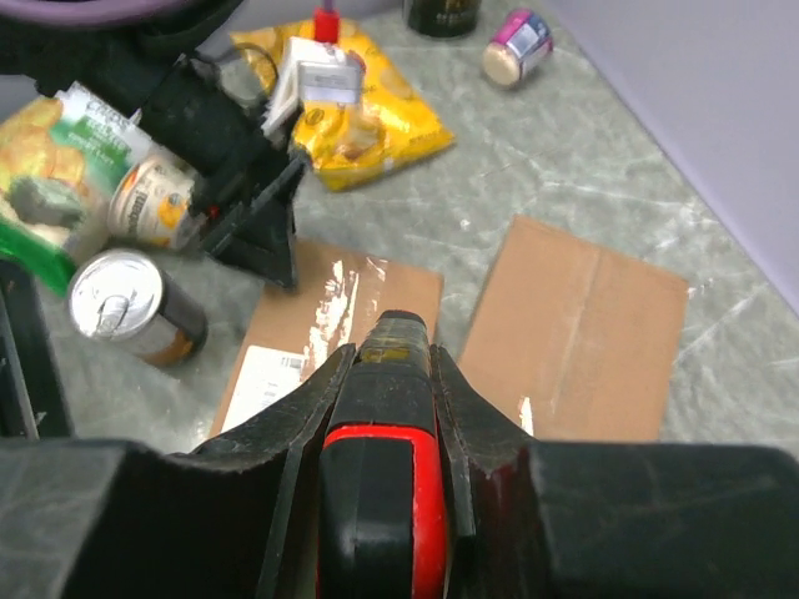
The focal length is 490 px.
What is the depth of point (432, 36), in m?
0.64
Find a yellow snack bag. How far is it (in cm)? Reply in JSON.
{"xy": [353, 144], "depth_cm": 54.3}
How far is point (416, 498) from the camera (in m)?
0.08
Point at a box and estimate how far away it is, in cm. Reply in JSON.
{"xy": [572, 342], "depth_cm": 39.2}
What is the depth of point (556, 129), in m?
0.60
